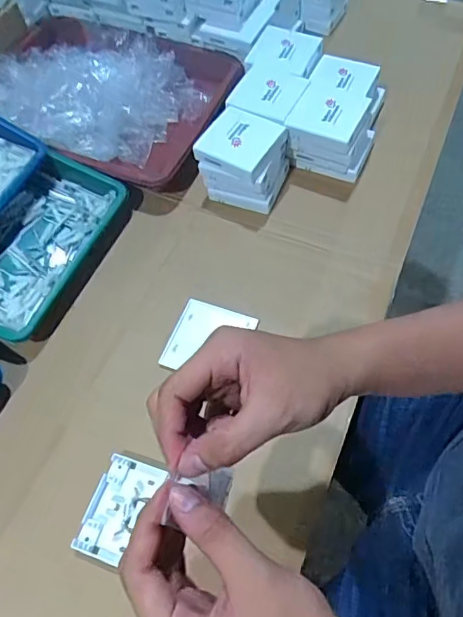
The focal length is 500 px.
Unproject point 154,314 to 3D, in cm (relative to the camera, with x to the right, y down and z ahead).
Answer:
(-8.8, 0.5, 58.1)

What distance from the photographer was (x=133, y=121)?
68.2cm

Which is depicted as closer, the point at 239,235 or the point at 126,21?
the point at 239,235

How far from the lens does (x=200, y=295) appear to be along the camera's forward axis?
0.573 metres

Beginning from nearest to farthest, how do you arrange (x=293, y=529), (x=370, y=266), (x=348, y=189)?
(x=293, y=529), (x=370, y=266), (x=348, y=189)

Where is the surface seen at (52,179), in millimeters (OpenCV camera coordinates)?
(-230, -169, 643)

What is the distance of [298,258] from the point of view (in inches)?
23.59

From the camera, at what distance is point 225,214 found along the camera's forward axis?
0.634m

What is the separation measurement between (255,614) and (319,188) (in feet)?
1.694

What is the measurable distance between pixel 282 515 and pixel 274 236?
0.315 metres

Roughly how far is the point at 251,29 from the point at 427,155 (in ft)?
2.323

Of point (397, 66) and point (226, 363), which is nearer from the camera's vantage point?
point (226, 363)

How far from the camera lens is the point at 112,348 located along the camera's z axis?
58.2 cm

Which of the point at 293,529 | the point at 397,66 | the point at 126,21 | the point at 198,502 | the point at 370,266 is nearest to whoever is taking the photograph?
the point at 198,502

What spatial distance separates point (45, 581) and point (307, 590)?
351 millimetres

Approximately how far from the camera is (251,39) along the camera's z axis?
65.7 cm

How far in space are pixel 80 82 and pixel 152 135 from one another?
0.376 ft

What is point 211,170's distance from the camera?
1.937 feet

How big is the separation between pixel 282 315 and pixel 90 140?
34.5 centimetres

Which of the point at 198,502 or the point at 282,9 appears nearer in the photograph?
the point at 198,502

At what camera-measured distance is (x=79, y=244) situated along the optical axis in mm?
617

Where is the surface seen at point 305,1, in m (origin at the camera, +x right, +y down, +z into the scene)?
(0.112, -0.464, 0.712)

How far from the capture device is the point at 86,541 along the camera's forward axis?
0.468 meters
